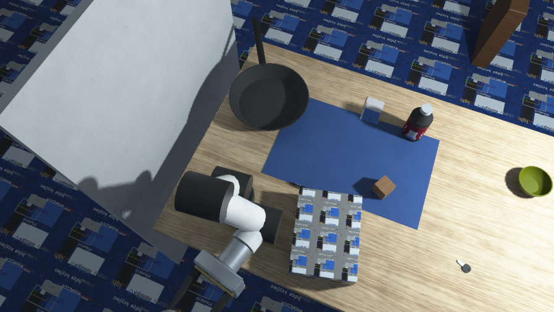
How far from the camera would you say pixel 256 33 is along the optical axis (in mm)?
1268

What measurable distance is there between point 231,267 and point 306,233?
214mm

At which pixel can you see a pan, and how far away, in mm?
[268, 93], 1245 mm

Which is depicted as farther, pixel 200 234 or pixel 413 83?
pixel 413 83

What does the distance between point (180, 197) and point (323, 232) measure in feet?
1.299

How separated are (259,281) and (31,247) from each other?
1.005 m

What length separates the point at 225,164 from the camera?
1.148 metres

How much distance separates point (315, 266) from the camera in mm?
969

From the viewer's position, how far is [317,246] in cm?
98.9

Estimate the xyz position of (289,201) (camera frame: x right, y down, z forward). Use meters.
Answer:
(0.033, 0.125, 1.101)

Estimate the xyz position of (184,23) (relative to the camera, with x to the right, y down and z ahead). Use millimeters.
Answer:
(-238, -341, 1029)

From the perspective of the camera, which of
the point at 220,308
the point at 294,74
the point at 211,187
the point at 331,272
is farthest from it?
the point at 294,74

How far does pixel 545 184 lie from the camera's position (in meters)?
1.103

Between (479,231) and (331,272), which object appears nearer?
(331,272)

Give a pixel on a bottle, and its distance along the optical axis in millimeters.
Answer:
[418, 122], 1088 millimeters

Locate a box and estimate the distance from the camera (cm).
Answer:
(326, 236), 99.9 cm

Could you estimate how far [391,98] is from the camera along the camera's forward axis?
1.241m

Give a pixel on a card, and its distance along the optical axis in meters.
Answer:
[372,110], 1.221 meters

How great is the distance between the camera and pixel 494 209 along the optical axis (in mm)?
1089

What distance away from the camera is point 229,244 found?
0.930m

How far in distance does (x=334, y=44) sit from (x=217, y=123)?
123.5 cm
